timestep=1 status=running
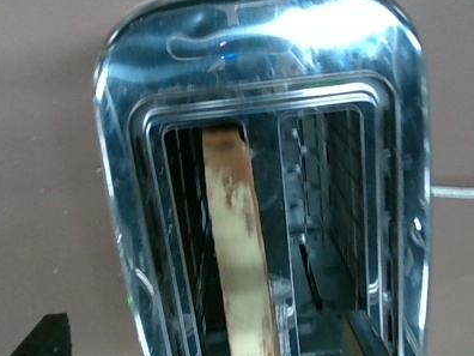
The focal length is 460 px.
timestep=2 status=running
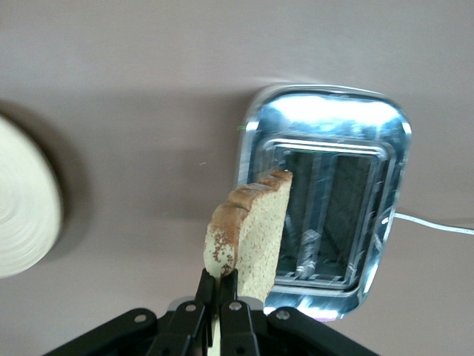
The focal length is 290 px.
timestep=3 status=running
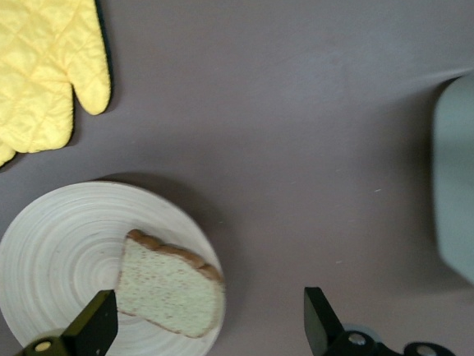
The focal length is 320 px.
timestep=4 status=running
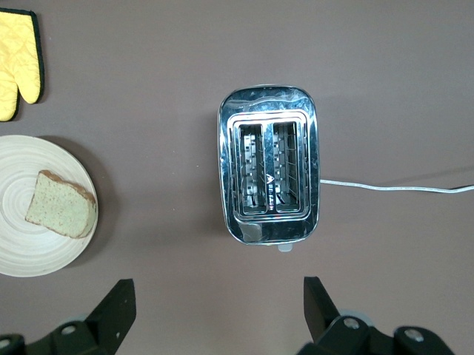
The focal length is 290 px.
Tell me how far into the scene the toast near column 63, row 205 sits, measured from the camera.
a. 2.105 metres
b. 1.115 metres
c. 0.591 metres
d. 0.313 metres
c
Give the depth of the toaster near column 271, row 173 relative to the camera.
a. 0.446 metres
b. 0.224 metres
a
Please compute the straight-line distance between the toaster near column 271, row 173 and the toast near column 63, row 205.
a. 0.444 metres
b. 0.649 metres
a
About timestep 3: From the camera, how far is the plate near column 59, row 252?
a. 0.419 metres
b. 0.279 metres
a
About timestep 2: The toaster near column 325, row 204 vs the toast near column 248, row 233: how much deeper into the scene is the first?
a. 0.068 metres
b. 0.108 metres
b
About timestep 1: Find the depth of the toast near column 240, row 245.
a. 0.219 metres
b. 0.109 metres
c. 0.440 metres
a
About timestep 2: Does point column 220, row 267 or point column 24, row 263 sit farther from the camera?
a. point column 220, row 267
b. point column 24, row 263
b
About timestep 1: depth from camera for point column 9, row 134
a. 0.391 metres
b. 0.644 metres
a
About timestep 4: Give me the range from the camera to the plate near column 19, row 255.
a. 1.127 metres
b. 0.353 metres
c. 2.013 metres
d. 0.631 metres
d
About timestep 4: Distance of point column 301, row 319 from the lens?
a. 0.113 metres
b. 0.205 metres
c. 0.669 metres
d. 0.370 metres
c
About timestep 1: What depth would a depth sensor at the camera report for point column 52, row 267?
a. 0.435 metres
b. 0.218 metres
a
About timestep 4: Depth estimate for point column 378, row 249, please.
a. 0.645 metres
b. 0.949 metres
a
